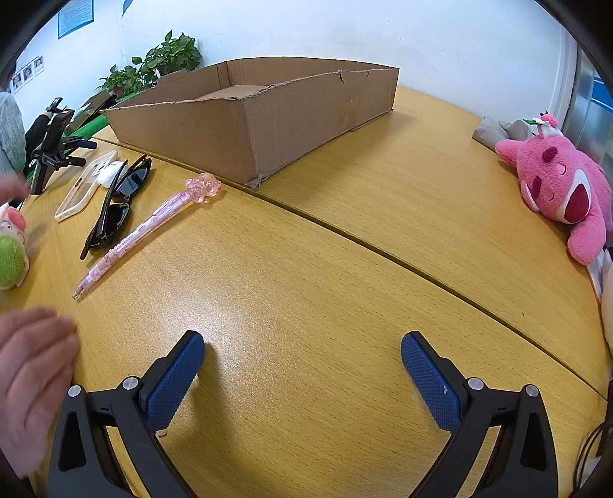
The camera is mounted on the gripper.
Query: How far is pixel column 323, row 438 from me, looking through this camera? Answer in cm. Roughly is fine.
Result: Maybe 8 cm.
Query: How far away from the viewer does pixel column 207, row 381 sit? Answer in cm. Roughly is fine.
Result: Close to 10 cm.
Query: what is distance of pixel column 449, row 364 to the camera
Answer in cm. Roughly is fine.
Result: Somewhere near 7 cm.
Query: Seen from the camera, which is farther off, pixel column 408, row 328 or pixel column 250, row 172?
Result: Pixel column 250, row 172, I'd say.
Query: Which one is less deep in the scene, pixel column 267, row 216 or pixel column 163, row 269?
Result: Pixel column 163, row 269 is closer to the camera.
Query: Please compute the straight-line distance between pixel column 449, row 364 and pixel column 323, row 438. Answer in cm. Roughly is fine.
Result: About 6 cm, straight-line.
